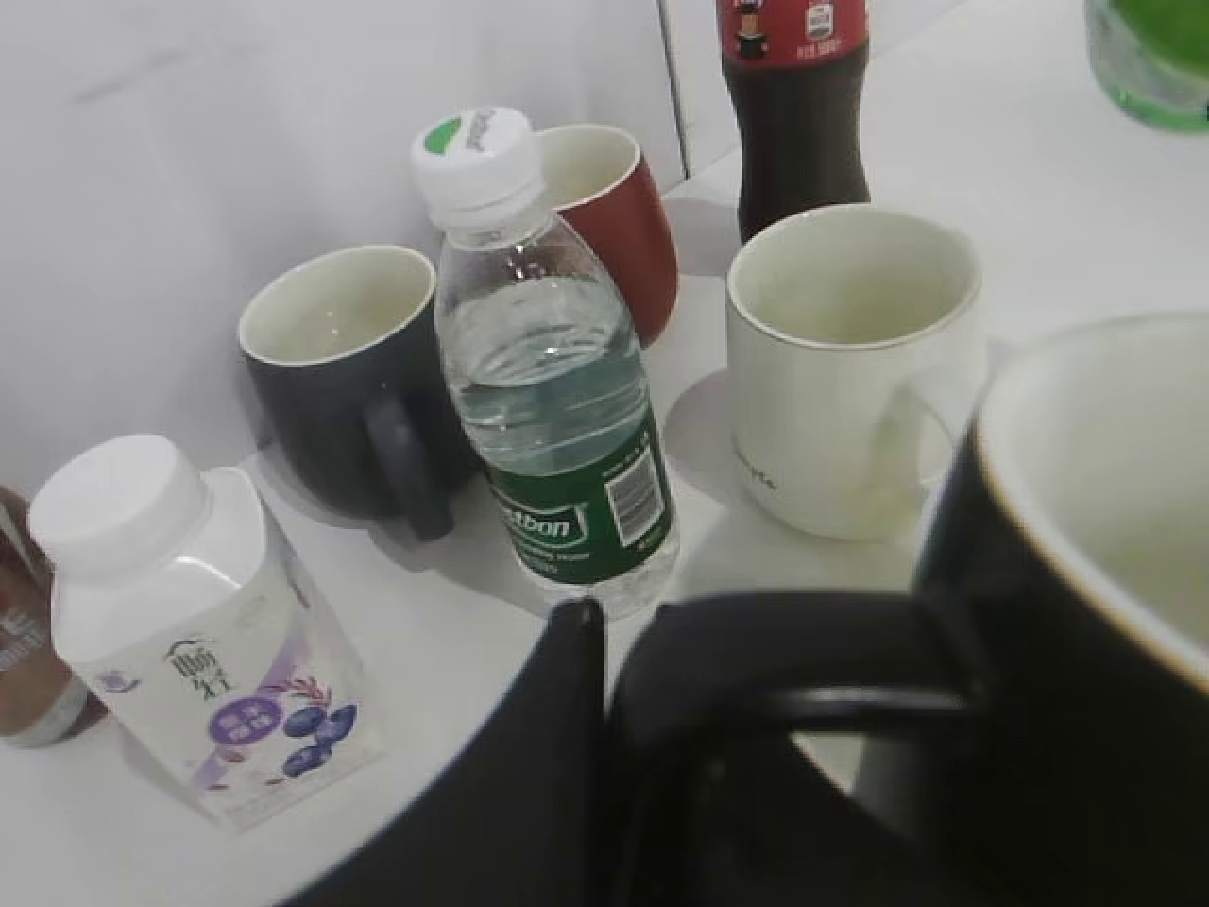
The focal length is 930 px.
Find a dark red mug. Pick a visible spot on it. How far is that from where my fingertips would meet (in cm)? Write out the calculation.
Where the fingertips would meet: at (622, 666), depth ≈ 12.0 cm
Dark red mug: at (597, 174), depth ≈ 44.0 cm
Ahead = object depth - fingertip depth = 44.0 - 12.0 = 32.0 cm
Right of the fingertips ≈ -0.6 cm
Down from the fingertips ≈ -14.9 cm
Total distance = √(ahead² + right² + down²) = √(32.0² + (-0.6)² + (-14.9)²) = 35.3 cm
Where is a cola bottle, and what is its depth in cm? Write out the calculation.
Location: (796, 55)
Edge pixels: (737, 120), (859, 109)
Size in pixels = √((859 - 737)² + (120 - 109)²) = 122 px
Real size ≈ 5.3 cm
Depth = focal length · real size / size in pixels = 930 · 5.3 / 122 = 40.4 cm
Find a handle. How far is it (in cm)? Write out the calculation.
Location: (401, 452)
Edge pixels: (377, 398), (437, 537)
Size in pixels = √((437 - 377)² + (537 - 398)²) = 151 px
Real size ≈ 5.5 cm
Depth = focal length · real size / size in pixels = 930 · 5.5 / 151 = 33.9 cm
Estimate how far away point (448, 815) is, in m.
0.072
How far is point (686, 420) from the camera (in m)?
0.401
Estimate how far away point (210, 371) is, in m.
0.413
